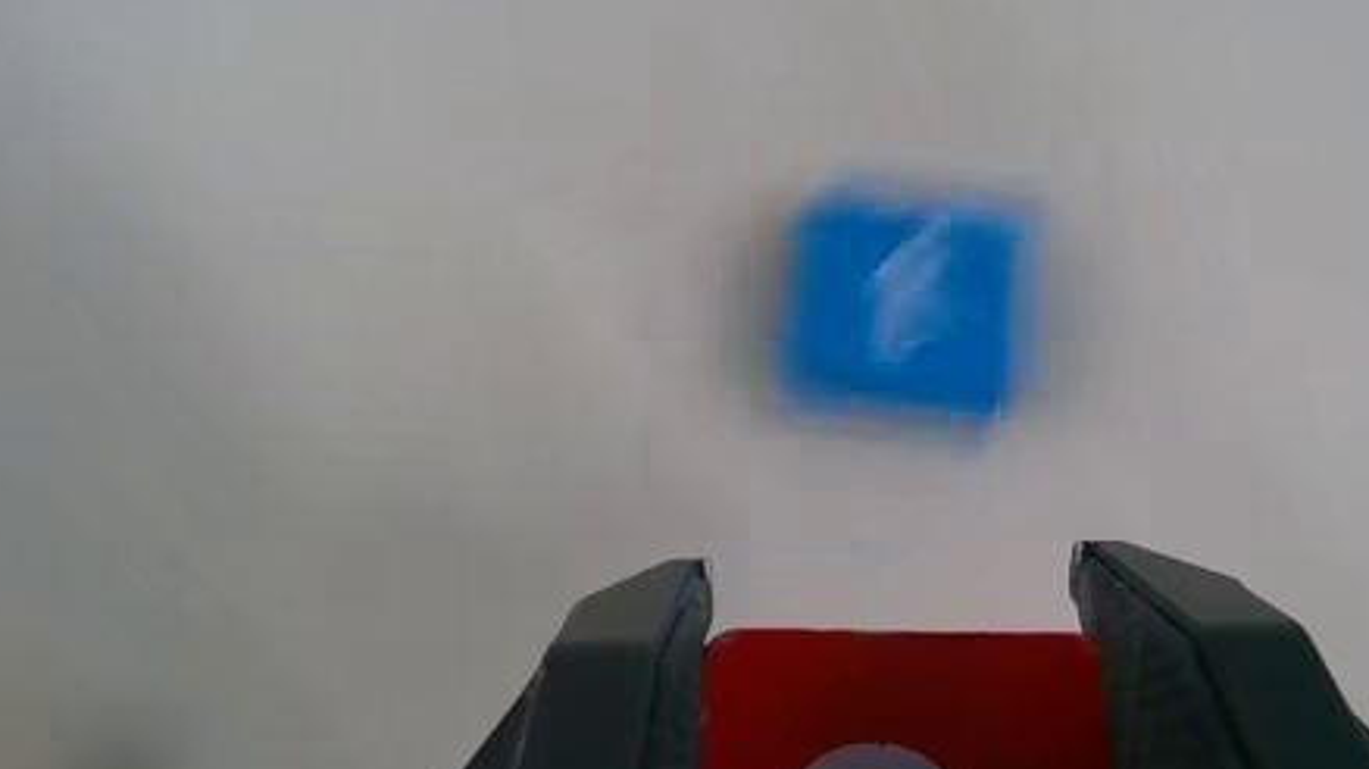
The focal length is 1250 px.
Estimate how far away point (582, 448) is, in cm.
18.2
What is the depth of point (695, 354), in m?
0.19
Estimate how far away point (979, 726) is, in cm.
9.0
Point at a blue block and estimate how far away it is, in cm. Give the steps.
Location: (901, 311)
Edge pixels: (791, 288), (1018, 313)
Span in pixels = sqrt((1018 - 791)^2 + (313 - 288)^2) = 228 px
True span ≈ 3.4 cm
Depth = focal length * true span / span in pixels = 1250 * 3.4 / 228 = 18.6 cm
